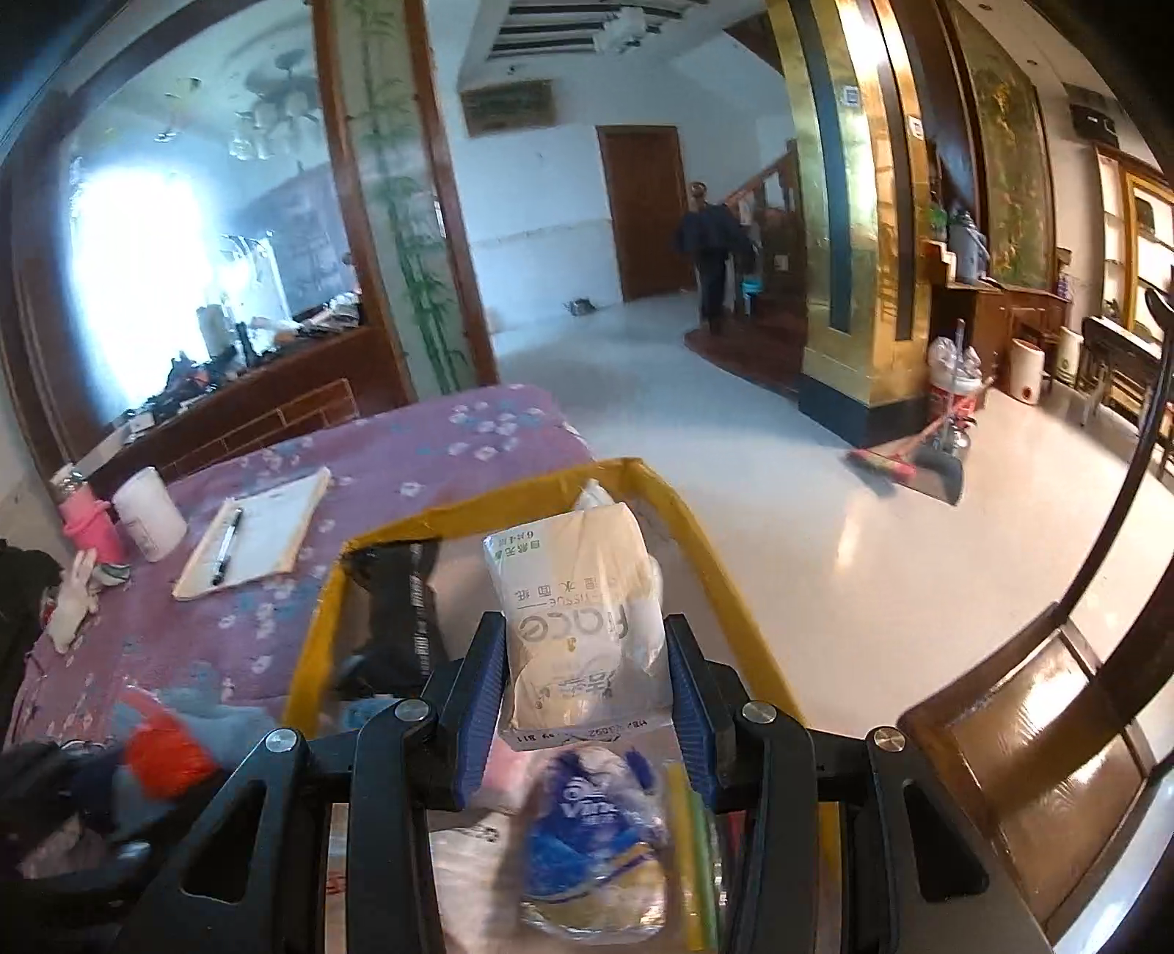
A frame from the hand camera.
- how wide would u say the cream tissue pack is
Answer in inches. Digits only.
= 1.6
